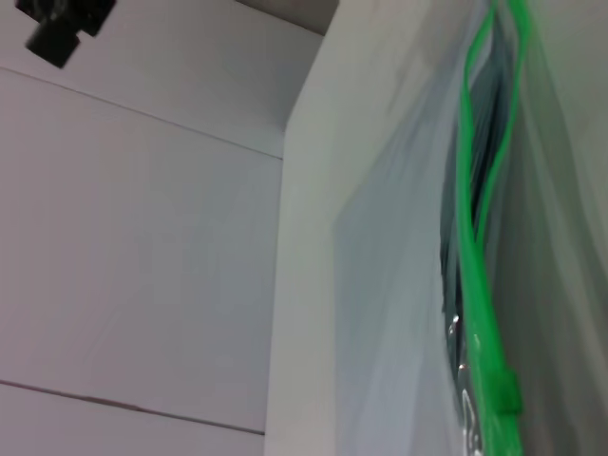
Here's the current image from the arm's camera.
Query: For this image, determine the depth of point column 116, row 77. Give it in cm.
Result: 74.3 cm
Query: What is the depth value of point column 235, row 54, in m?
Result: 0.851 m
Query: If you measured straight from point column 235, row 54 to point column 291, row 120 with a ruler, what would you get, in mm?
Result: 130 mm
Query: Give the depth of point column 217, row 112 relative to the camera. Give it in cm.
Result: 78.2 cm
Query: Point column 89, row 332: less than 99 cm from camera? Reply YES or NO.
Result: YES
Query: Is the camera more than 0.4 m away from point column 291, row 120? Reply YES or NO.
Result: YES
